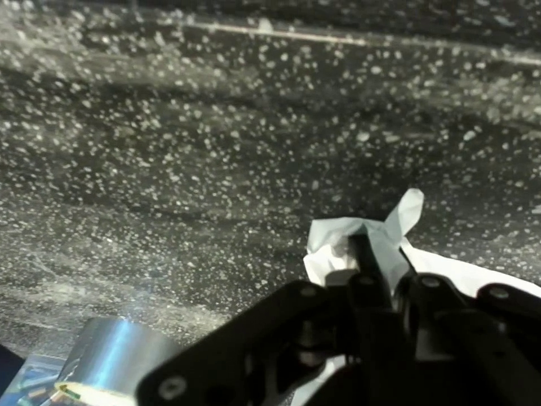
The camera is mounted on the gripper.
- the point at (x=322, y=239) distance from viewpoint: 17.2 cm
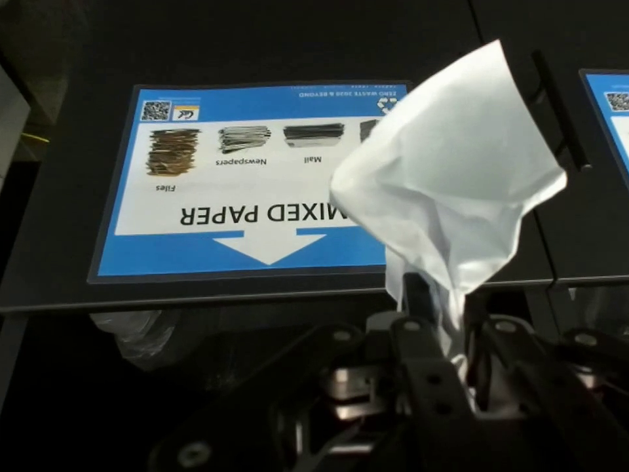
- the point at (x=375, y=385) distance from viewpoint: 11.6 cm
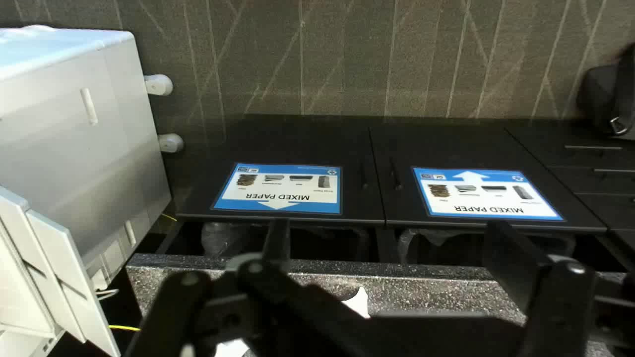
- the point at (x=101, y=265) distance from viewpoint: 107.4 cm
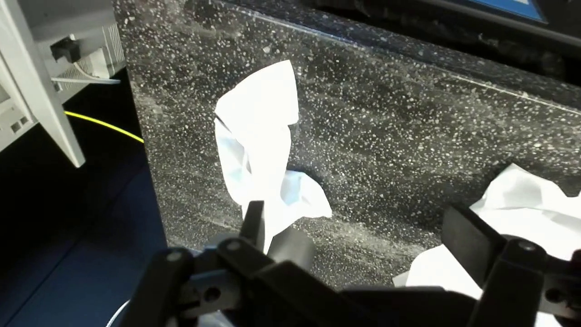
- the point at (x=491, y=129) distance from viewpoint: 24.4 cm
